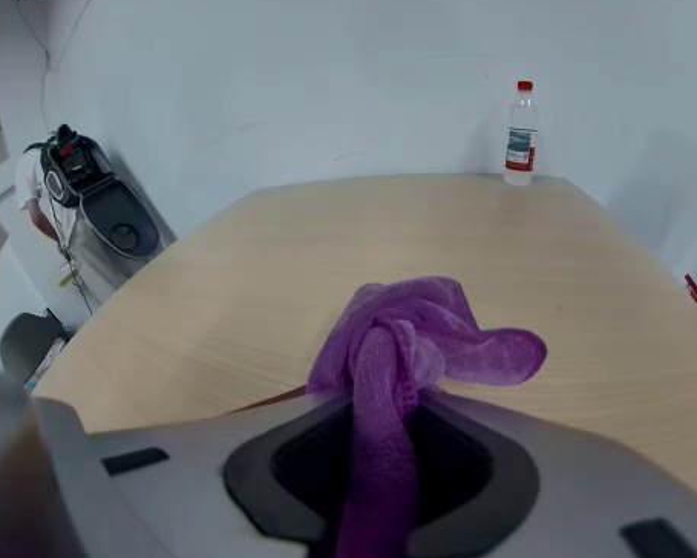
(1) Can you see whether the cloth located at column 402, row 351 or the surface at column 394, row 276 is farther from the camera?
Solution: The surface at column 394, row 276 lies farther out.
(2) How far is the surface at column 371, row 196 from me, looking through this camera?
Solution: Close to 502 millimetres.
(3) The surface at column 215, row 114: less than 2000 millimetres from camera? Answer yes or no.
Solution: Yes
